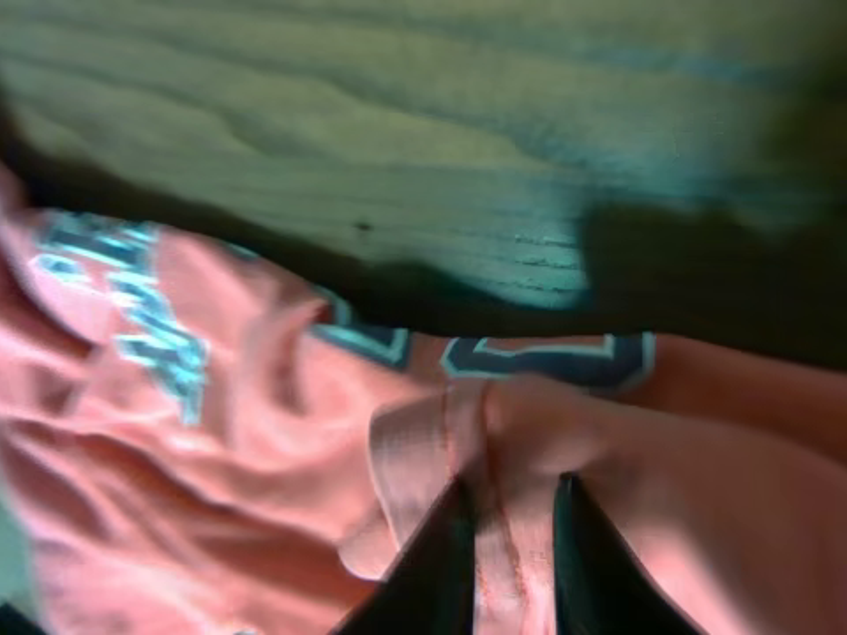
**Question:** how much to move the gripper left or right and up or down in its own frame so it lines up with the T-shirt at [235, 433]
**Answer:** left 80 mm and down 29 mm

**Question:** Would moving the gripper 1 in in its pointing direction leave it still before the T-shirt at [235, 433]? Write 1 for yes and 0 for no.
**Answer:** 1

